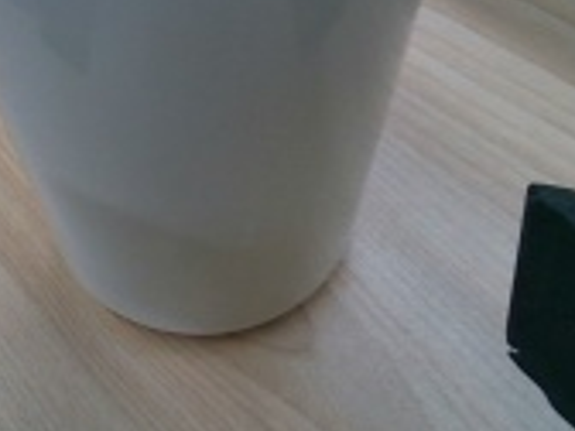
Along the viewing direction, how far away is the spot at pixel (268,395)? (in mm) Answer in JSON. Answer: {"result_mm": 149}
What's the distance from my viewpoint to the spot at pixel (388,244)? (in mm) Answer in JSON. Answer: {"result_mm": 170}
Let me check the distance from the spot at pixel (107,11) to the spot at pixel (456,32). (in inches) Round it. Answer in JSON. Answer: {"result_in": 6}
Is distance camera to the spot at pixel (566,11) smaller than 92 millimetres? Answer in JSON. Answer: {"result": false}
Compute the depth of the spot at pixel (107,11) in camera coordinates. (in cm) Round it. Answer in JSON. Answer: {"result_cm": 8}
